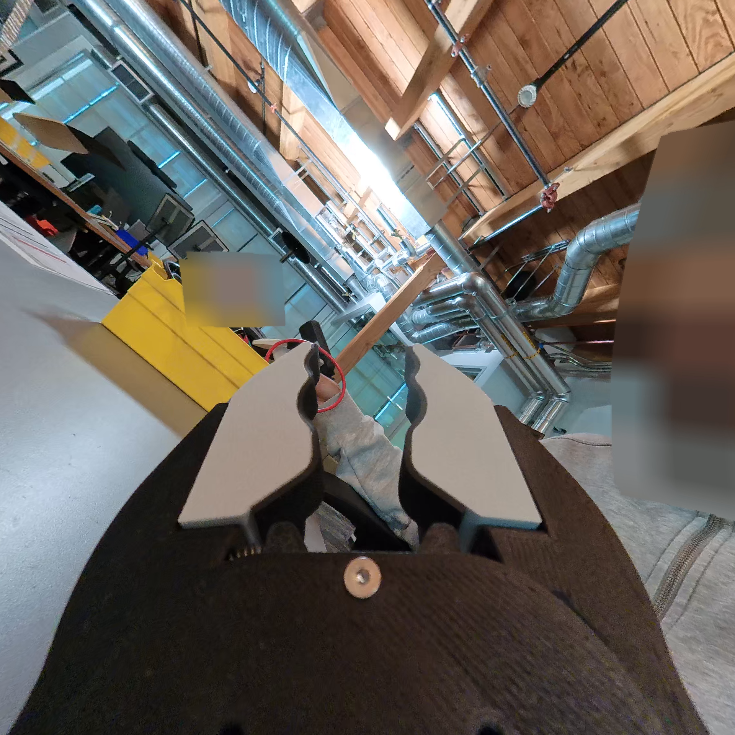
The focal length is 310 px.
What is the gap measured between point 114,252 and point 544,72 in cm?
392.8

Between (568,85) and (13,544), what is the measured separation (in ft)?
10.202

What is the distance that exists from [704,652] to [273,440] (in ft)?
1.020

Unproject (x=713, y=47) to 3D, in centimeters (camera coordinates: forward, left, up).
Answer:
(156.5, -175.7, 162.3)

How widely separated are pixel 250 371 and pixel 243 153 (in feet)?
18.999

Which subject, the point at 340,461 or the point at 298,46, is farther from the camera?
the point at 298,46

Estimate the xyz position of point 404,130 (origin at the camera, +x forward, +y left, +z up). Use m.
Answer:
(2.843, -0.344, 2.187)

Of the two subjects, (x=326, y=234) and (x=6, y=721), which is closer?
(x=6, y=721)

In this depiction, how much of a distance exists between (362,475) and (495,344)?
2957mm

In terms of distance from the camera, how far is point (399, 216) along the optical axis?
287.7cm

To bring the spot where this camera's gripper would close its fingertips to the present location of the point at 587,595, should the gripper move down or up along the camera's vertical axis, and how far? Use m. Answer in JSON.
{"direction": "down", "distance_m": 0.047}

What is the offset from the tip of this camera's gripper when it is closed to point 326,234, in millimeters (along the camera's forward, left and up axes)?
(4653, 639, 2066)

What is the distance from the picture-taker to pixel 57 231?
2441 millimetres

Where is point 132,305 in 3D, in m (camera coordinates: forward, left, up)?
(0.392, 0.299, 0.079)

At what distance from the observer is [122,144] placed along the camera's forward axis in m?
4.947

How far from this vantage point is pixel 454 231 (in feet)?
11.377

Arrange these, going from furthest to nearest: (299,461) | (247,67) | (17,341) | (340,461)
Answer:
(247,67), (340,461), (17,341), (299,461)

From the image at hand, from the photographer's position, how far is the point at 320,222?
4.574 m

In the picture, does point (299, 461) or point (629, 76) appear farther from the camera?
point (629, 76)

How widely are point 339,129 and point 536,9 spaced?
144.3cm

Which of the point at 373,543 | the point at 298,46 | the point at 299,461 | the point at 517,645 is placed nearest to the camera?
the point at 517,645

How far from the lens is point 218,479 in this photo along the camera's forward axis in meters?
0.070

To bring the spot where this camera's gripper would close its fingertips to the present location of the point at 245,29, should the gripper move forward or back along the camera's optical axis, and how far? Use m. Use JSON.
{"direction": "forward", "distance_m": 2.251}

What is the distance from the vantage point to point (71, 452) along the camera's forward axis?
0.168 meters

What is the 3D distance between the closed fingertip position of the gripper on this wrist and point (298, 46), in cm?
321.6

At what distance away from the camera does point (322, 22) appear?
2.867m

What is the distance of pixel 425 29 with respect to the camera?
2.376m
